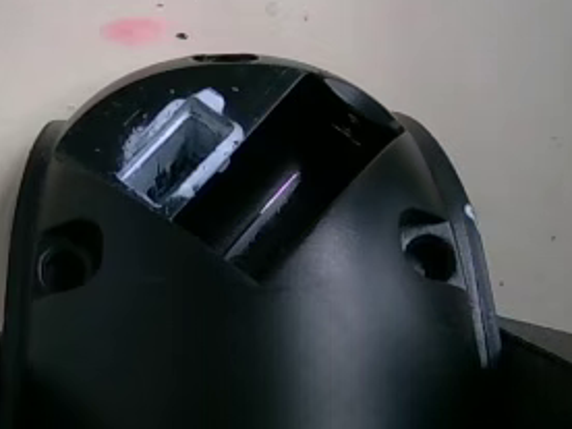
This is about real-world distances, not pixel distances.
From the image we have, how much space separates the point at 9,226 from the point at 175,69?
32 millimetres

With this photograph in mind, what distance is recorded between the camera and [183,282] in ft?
0.28

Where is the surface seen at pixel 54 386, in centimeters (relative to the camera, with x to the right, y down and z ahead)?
(-2.4, 1.8, 8.0)

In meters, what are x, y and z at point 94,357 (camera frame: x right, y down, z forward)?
(-0.020, 0.015, 0.081)

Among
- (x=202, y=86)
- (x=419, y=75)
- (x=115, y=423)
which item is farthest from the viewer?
(x=419, y=75)

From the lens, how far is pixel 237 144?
0.10 meters

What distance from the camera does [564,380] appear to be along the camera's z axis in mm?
79

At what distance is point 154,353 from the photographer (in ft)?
0.27

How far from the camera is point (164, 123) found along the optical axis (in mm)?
101

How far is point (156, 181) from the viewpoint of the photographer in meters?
0.10

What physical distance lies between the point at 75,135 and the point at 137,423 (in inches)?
1.46

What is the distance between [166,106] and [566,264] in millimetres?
60

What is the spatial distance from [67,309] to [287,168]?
1.29 inches

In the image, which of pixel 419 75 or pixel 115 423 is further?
pixel 419 75

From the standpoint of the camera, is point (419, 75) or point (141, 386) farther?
point (419, 75)

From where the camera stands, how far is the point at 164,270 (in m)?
0.09

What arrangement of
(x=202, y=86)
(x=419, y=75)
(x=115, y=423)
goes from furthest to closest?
(x=419, y=75) > (x=202, y=86) > (x=115, y=423)

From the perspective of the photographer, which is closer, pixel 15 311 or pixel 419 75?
pixel 15 311

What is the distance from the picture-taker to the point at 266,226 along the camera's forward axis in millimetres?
93

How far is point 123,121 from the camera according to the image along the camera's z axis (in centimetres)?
10.0

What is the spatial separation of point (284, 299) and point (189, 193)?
19 millimetres

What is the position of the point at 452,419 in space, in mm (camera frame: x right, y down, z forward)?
(17, 22, 87)
